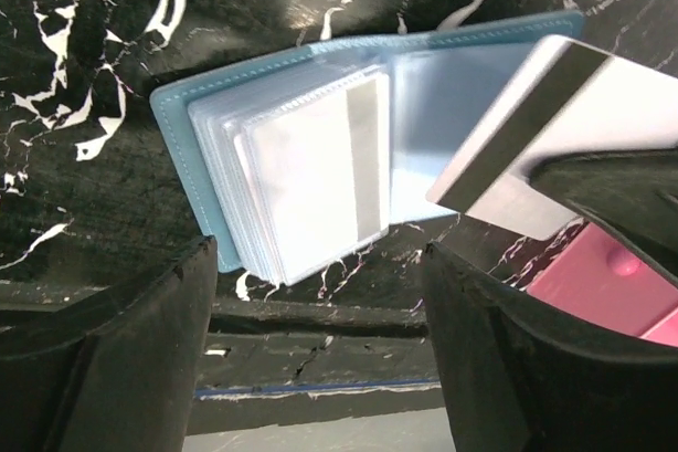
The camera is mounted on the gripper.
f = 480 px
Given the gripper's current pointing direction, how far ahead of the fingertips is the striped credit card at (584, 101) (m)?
0.024 meters
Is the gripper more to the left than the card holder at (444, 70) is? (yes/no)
yes
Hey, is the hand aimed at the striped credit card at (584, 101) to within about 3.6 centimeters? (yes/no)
no
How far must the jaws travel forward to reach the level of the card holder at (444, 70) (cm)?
6.6 centimeters
